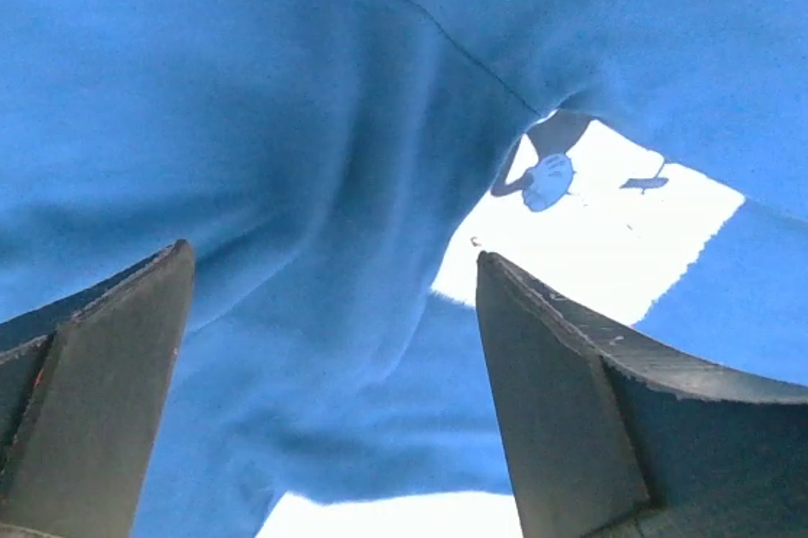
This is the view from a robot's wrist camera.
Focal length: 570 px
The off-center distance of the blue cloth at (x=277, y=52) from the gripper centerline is 1.8 cm left.
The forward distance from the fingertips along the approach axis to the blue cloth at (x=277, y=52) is 5.7 cm.
